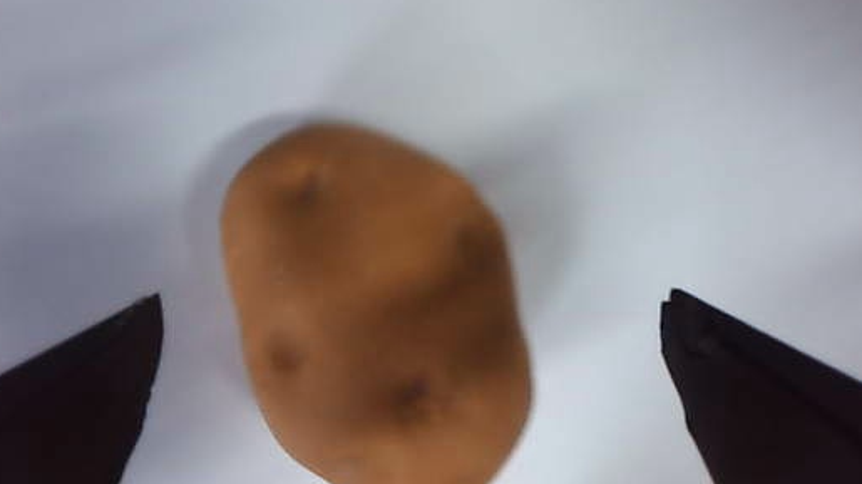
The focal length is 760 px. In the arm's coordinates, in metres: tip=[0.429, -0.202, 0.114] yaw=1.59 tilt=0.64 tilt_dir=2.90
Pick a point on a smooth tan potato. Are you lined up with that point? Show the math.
Smooth tan potato: at (370, 324)
Where the gripper would land, going straight down: (391, 326)
Gap right in the image ≈ -0.005 m
Gap up in the image ≈ 0.000 m
Image right, in the arm's axes = (cos(yaw), sin(yaw)) = (cos(1.59), sin(1.59)) = (-0.019, 1.000)
Image up, in the arm's axes = (-sin(yaw), cos(yaw)) = (-1.000, -0.019)
Move = gap right × image right + gap up × image up = -0.005 × (-0.019, 1.000) + 0.000 × (-1.000, -0.019) = (0.000, -0.005) m
New position = tip + move = (0.429, -0.202) + (0.000, -0.005) = (0.429, -0.207) m
Distance to move = √(0.000² + (-0.005)²) = 0.005 m
Lined up (within 0.02 m)? 0.005 < 0.02, so yes
